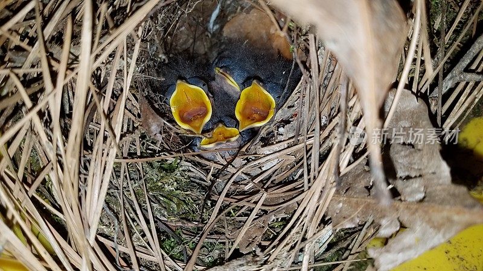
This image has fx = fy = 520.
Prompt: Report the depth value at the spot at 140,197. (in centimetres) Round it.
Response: Approximately 13 cm

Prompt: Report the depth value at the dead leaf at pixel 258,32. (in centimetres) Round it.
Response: Approximately 15 cm

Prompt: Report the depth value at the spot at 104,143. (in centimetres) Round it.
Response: Approximately 12 cm

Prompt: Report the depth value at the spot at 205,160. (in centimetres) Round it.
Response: Approximately 13 cm

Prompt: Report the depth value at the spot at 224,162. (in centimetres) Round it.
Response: Approximately 14 cm

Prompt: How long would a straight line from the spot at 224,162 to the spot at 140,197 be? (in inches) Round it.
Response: Approximately 1 in

